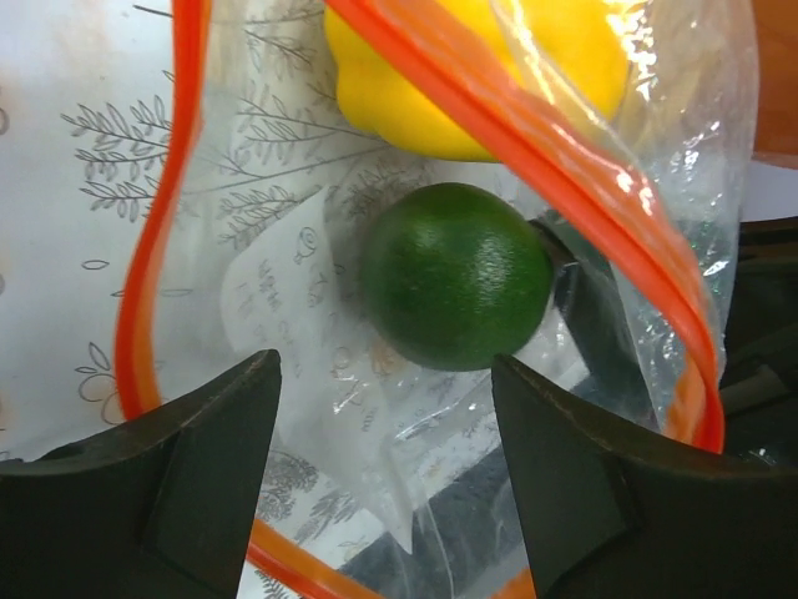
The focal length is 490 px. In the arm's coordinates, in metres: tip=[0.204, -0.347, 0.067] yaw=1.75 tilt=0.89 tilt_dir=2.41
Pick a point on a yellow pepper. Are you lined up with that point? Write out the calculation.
Yellow pepper: at (380, 102)
Where the gripper would land if lowered vertically: (294, 317)
Error right in the picture ~ 0.009 m
Error up in the picture ~ 0.074 m
Picture right, in the arm's axes = (cos(yaw), sin(yaw)) = (cos(1.75), sin(1.75)) = (-0.178, 0.984)
Picture up, in the arm's axes = (-sin(yaw), cos(yaw)) = (-0.984, -0.178)
Move = error right * picture right + error up * picture up = 0.009 * (-0.178, 0.984) + 0.074 * (-0.984, -0.178) = (-0.074, -0.004) m
Goal = tip + move = (0.204, -0.347) + (-0.074, -0.004) = (0.130, -0.351) m
Distance to move = sqrt((-0.074)**2 + (-0.004)**2) = 0.074 m
Lined up (within 0.02 m)? 0.074 >= 0.02, so no
